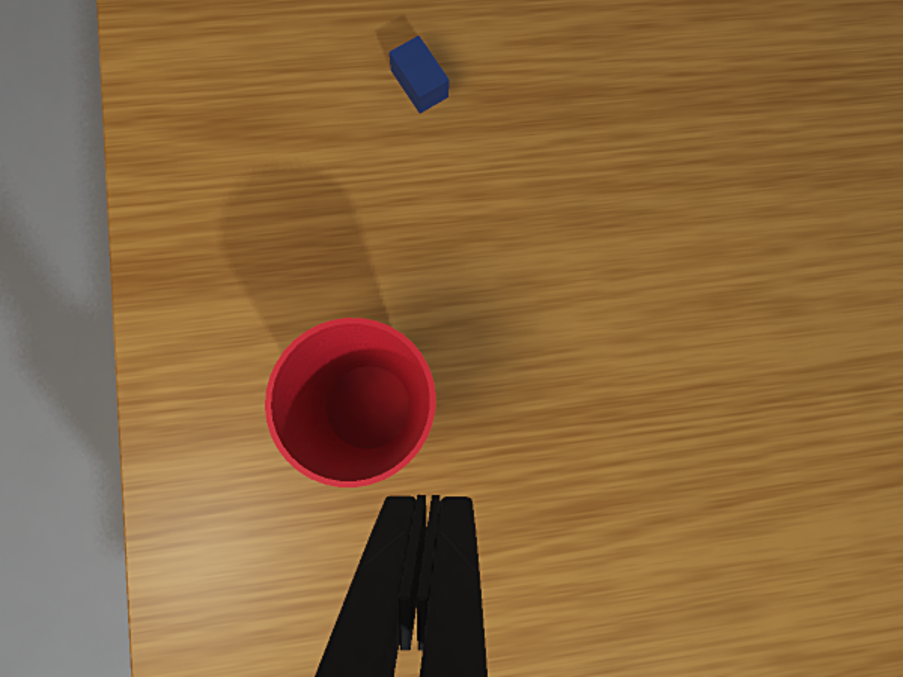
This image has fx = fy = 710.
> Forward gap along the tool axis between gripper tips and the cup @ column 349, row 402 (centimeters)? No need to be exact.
Roughly 31 centimeters ahead of the tips.
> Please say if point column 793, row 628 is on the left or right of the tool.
Right, judging by the image.
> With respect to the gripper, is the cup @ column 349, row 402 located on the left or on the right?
Should be left.
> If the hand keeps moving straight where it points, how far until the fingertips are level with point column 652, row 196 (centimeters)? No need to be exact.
Looks like 39 centimeters.
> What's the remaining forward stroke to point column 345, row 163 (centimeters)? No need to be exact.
Something like 38 centimeters.
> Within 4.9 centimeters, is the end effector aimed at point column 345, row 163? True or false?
false
